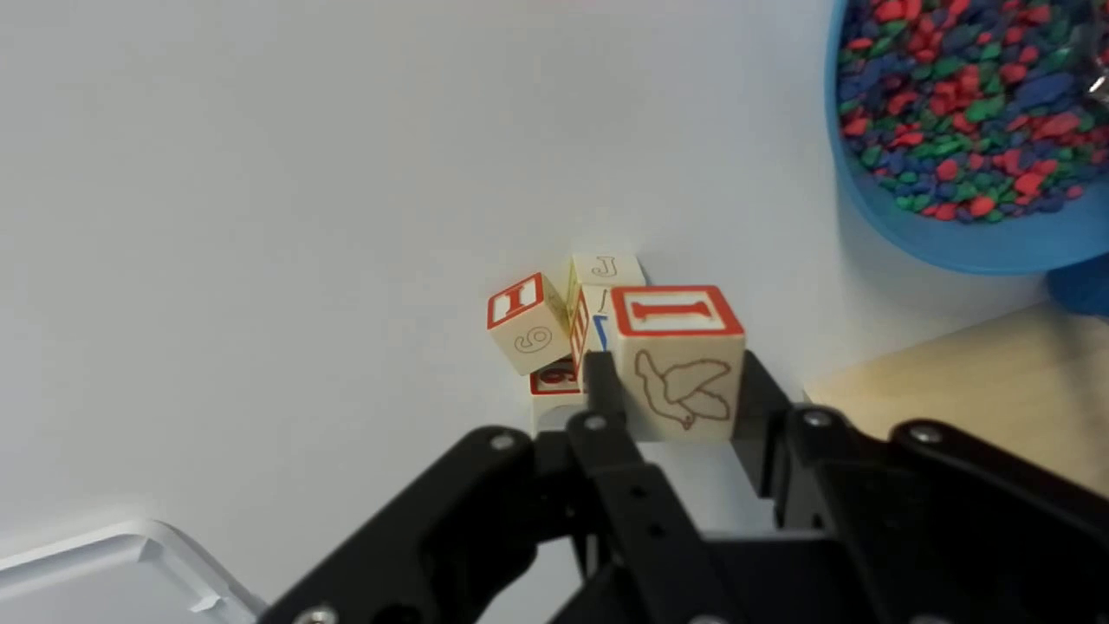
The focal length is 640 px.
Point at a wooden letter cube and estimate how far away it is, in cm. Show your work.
Position in the image: (684, 367)
Endpoints: (614, 363), (742, 363)
Size in the image = 742 - 614 = 128 px
Physical size ≈ 3.1 cm
Distance = focal length * physical size / size in the image = 640 * 3.1 / 128 = 15.5 cm
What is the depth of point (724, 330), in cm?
15.3
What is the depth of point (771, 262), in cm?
30.5
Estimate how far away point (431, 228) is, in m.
0.282
